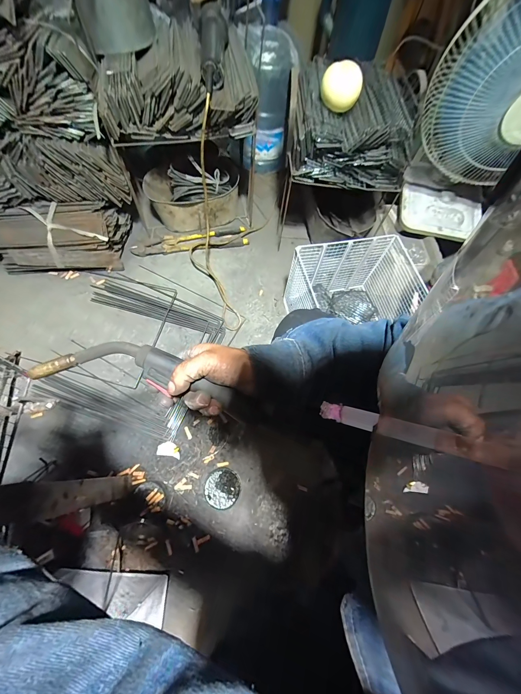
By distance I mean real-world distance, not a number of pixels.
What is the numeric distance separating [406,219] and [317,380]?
74.3 cm

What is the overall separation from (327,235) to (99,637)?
101.8 cm

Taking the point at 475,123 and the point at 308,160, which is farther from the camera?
the point at 308,160

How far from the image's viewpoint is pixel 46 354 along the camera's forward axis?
2.710 feet

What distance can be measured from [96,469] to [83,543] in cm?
16.2

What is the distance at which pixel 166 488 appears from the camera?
0.700 m

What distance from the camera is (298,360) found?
30.8 centimetres

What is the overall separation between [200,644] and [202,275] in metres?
0.987

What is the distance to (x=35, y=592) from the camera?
0.144 meters

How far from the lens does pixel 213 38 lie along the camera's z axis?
2.078 feet

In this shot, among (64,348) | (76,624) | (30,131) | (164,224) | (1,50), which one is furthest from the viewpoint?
(164,224)

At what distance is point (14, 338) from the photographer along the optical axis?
2.693 ft

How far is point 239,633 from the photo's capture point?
357 millimetres

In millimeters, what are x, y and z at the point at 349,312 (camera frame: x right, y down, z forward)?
(301, -116, 911)

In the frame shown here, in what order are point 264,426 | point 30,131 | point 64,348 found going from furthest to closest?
point 64,348 > point 30,131 > point 264,426

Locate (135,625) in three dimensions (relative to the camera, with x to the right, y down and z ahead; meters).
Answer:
(-0.068, 0.151, 0.145)

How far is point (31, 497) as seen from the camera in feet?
1.241

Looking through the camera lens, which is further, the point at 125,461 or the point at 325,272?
the point at 325,272

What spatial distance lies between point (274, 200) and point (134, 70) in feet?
1.917

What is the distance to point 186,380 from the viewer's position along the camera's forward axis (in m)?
0.278

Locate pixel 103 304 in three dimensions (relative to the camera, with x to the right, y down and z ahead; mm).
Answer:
(-523, -141, 893)

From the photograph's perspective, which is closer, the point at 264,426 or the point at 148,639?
the point at 148,639

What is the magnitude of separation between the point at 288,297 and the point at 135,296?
0.517 meters
